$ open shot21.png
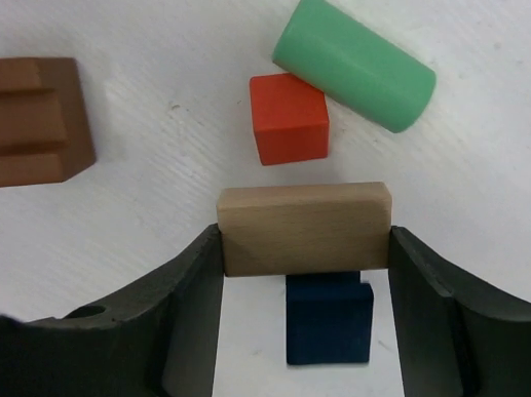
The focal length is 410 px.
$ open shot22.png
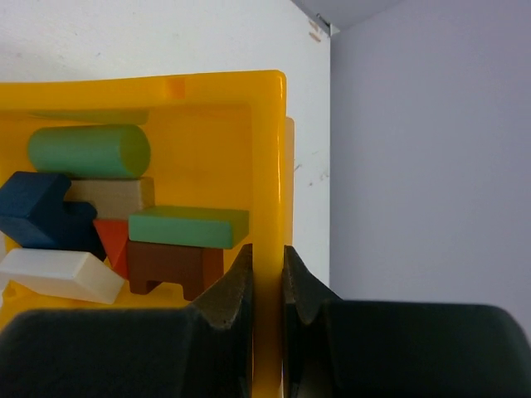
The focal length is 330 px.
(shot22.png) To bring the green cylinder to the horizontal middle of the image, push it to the right.
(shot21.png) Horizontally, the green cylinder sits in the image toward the right.
